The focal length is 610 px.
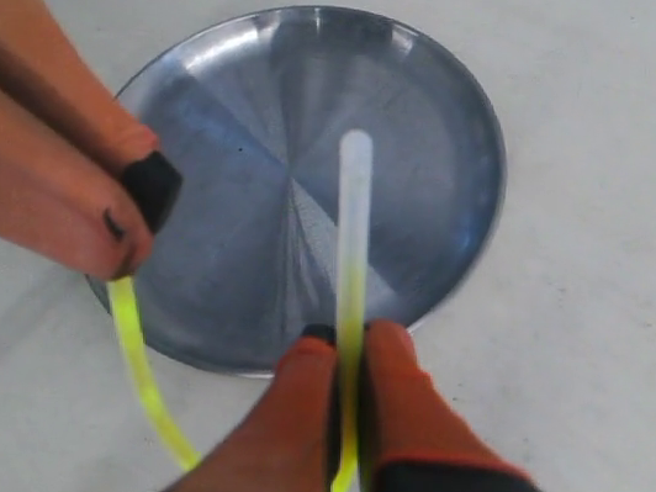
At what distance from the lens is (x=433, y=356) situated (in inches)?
12.55

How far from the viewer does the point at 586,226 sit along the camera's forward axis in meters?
0.337

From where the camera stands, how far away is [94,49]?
446 millimetres

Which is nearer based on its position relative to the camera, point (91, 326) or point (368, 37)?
point (91, 326)

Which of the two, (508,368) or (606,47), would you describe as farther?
(606,47)

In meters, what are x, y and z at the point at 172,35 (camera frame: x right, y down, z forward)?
(-0.114, -0.154, 0.442)

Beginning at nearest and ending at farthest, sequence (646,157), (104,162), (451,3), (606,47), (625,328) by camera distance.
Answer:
(104,162) < (625,328) < (646,157) < (606,47) < (451,3)

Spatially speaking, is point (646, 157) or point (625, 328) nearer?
point (625, 328)

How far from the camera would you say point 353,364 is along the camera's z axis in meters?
0.103

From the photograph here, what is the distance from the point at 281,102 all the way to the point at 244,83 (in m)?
0.031

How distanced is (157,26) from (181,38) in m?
0.025

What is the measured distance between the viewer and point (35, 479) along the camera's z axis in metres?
0.322

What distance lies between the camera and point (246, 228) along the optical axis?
14.36 inches

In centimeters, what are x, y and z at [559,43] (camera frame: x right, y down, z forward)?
(15.3, -13.4, 39.2)

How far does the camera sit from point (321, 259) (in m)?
0.350

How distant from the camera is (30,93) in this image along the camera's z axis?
109mm

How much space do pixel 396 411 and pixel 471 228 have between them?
10.39 inches

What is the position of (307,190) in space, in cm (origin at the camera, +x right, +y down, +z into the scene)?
(-1.2, -3.4, 37.1)

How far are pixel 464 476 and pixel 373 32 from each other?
14.74 inches

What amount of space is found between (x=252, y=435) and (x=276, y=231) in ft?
0.932

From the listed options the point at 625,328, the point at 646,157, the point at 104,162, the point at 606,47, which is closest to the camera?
the point at 104,162

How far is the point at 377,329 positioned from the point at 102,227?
0.052 meters

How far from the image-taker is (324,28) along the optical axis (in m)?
0.412
